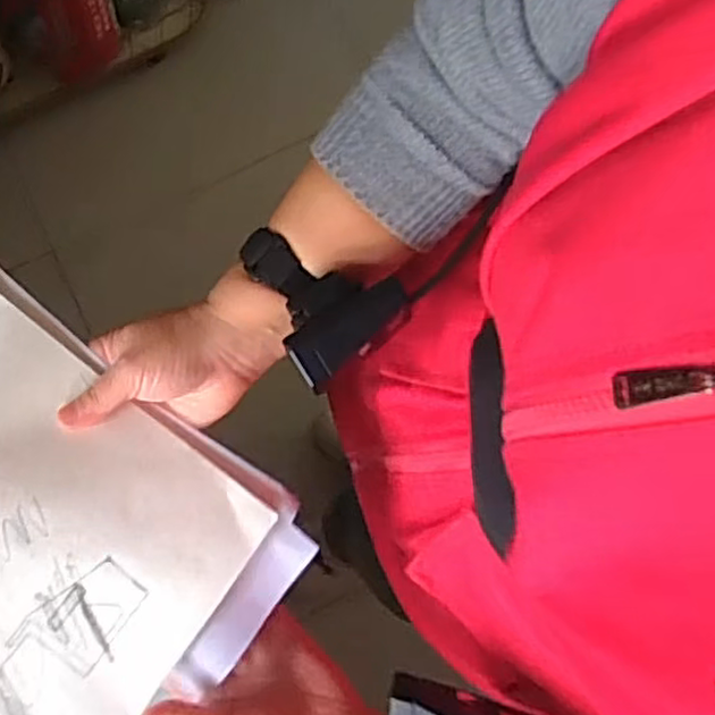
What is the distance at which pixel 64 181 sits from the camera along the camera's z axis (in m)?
1.382

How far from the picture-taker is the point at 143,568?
41.8cm

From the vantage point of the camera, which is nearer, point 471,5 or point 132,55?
point 471,5

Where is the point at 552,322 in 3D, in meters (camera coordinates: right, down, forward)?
(0.061, -0.013, 0.262)

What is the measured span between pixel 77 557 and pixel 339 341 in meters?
0.187

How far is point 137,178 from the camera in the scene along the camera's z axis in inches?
58.08

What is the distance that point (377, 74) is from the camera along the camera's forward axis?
0.397 metres

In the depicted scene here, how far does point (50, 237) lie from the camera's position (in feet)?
4.299

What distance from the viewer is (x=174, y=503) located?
1.403ft

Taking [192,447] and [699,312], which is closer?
[699,312]

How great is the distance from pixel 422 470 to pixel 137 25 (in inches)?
49.84

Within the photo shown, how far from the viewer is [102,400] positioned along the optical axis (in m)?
0.411

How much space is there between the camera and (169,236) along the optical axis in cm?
138.9

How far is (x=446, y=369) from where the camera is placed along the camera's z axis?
1.398ft

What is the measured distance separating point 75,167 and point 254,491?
1179mm

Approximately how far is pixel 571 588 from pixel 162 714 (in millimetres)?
242

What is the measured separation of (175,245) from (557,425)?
1229 mm

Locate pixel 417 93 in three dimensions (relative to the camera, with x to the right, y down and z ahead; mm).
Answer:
(29, -137, 384)

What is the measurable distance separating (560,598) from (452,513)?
0.141 m

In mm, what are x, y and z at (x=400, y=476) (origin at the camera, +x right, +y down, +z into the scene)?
(21, 68, 476)

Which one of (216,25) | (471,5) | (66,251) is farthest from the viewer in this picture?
(216,25)

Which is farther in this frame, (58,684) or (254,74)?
(254,74)

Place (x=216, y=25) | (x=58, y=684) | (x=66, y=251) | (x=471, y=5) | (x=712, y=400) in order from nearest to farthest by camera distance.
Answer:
(x=712, y=400)
(x=471, y=5)
(x=58, y=684)
(x=66, y=251)
(x=216, y=25)
